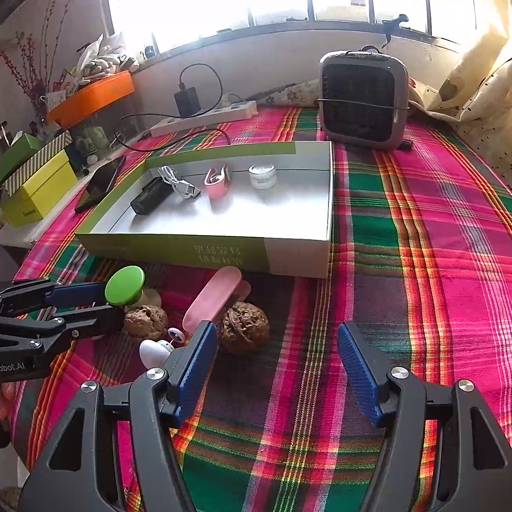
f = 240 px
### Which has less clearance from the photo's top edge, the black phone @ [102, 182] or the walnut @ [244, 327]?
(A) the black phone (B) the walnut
A

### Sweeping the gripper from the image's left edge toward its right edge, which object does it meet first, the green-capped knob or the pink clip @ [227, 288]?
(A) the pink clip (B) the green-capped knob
B

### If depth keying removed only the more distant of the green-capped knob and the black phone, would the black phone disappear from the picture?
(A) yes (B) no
A

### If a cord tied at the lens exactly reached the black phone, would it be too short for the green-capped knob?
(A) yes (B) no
B

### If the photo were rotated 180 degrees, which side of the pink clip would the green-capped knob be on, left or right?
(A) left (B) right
B

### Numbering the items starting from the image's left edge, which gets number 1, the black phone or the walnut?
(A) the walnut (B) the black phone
B

